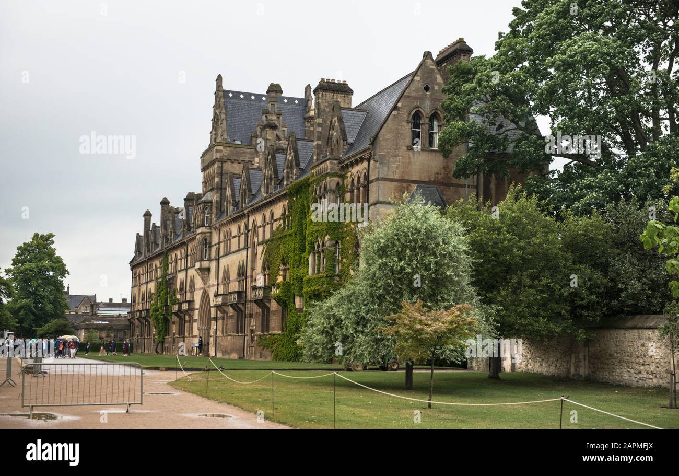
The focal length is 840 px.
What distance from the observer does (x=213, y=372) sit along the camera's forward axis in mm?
39156

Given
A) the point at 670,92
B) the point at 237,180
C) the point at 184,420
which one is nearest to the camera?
the point at 184,420

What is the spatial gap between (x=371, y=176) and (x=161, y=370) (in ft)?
48.4

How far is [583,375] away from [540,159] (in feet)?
37.2

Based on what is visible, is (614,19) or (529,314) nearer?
(529,314)

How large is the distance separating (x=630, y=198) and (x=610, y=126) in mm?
3560

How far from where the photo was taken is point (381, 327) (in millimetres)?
28062

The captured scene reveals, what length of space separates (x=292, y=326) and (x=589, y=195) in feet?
72.1

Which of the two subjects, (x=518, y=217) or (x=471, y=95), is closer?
(x=518, y=217)

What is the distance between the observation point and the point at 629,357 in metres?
32.7

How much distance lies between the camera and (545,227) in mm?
35812

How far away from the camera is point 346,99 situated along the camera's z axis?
57.2 metres

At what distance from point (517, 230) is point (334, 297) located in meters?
8.28

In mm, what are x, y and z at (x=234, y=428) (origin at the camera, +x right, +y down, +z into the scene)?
(-2157, 3927, 17281)

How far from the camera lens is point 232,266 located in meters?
69.4

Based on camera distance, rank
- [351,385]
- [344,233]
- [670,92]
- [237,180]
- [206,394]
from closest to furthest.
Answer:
[206,394] < [351,385] < [670,92] < [344,233] < [237,180]

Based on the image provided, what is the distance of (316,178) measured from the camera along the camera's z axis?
4972 cm

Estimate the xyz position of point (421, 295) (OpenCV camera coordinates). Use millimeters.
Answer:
(3032, 2131, 31125)

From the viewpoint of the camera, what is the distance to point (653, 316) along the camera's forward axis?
1243 inches

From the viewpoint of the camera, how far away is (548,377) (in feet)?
123

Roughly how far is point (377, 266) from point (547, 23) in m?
17.5

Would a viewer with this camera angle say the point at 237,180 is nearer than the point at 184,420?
No

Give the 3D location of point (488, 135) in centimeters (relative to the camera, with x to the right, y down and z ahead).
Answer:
(777, -533, 4372)
